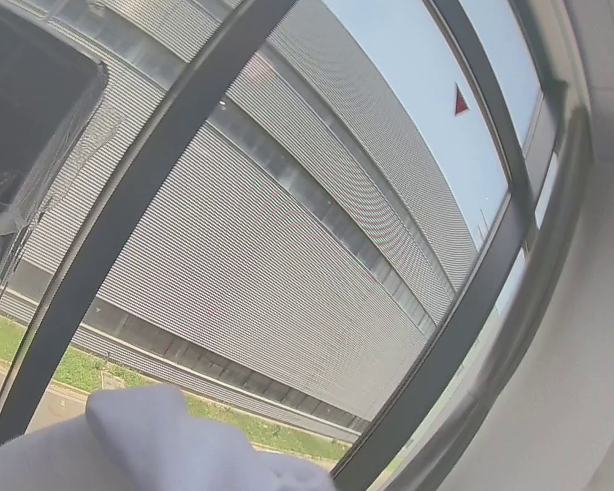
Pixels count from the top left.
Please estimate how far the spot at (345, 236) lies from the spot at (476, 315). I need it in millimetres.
945
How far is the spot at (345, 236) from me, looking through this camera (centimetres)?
101
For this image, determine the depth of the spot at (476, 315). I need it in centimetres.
152
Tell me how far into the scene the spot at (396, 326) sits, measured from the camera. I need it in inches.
51
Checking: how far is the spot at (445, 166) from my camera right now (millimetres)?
1279
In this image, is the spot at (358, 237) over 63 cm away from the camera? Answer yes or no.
yes
